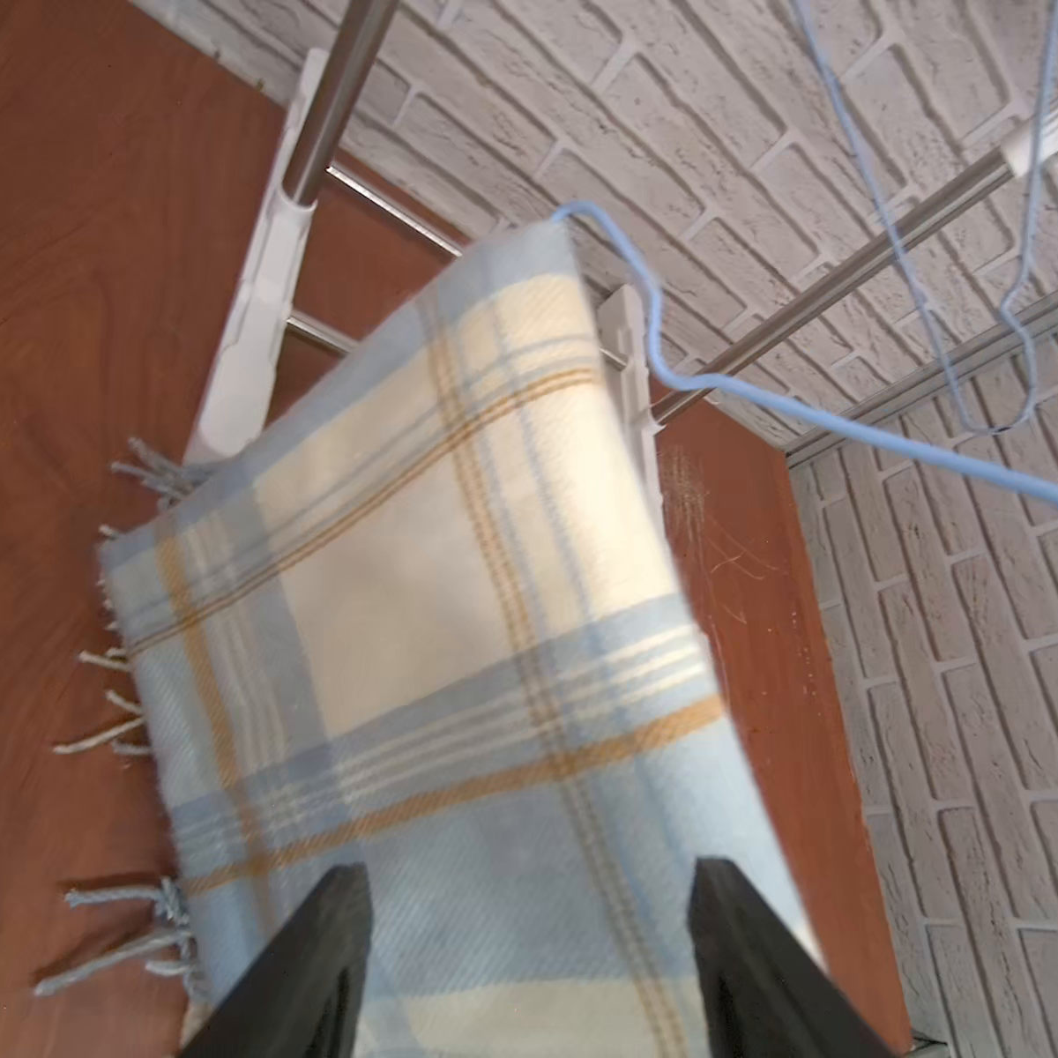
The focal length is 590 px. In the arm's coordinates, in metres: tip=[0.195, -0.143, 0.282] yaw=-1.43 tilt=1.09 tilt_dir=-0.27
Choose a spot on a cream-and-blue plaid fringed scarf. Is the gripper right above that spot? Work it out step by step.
Cream-and-blue plaid fringed scarf: pixel (428, 692)
Spot straight below the gripper: (217, 878)
Offset right in the picture ≈ 0.029 m
Offset up in the picture ≈ 0.052 m
Picture right, in the arm's axes = (cos(yaw), sin(yaw)) = (cos(-1.43), sin(-1.43)) = (0.140, -0.990)
Picture up, in the arm's axes = (-sin(yaw), cos(yaw)) = (0.990, 0.140)
Move = offset right × picture right + offset up × picture up = 0.029 × (0.140, -0.990) + 0.052 × (0.990, 0.140) = (0.056, -0.021) m
Goal = tip + move = (0.195, -0.143) + (0.056, -0.021) = (0.251, -0.164) m
Length of the move = √(0.056² + (-0.021)²) = 0.060 m
Lined up (within 0.02 m)? 0.060 ≥ 0.02, so no
